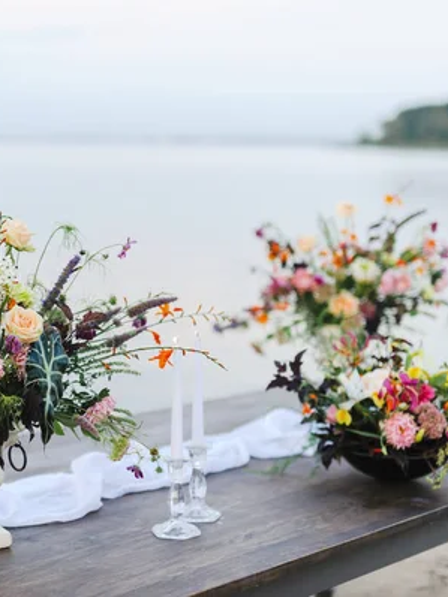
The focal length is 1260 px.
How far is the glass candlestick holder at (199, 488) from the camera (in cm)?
288.5
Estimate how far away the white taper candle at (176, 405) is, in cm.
278.9
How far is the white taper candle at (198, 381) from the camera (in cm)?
287.7
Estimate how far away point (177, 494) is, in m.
2.789
